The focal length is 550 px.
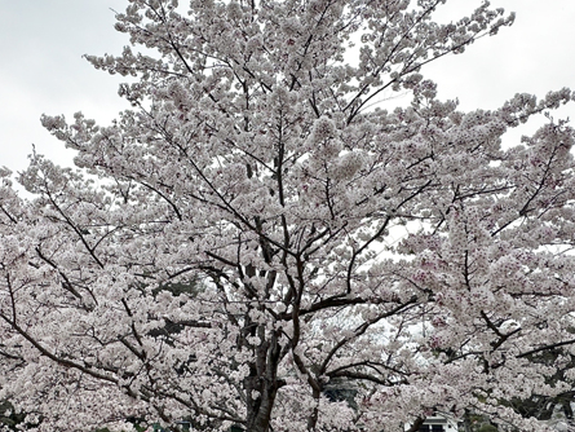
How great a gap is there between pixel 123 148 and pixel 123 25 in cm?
180

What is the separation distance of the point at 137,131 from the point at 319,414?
408 centimetres

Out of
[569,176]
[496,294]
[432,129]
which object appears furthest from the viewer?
[569,176]

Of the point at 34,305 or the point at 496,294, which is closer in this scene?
the point at 496,294

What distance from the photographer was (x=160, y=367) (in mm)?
6367

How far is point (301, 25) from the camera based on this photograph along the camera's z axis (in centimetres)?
539

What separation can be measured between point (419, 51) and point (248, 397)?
4.92 m

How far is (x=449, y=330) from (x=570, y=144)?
2085mm

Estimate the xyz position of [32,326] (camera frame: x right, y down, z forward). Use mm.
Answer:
(-2720, 1174, 5544)

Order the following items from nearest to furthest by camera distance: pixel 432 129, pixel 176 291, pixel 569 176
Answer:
pixel 432 129, pixel 569 176, pixel 176 291

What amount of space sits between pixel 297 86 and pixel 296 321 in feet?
8.83

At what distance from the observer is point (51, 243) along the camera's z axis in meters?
5.69

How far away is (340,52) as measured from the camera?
23.8 feet

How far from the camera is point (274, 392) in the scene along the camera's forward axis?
6759 mm

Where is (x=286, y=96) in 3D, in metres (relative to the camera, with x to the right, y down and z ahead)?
(-0.03, -1.01, 4.75)

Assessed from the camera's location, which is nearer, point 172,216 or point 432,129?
point 432,129

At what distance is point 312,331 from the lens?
791 centimetres

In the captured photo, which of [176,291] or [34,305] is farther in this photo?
[176,291]

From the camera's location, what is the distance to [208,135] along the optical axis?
5918 millimetres

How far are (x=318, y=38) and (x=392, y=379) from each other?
3829mm

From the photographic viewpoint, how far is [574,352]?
579 centimetres

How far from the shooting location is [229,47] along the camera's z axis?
19.9 ft

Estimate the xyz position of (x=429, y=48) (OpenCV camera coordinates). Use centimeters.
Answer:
(170, -204, 706)
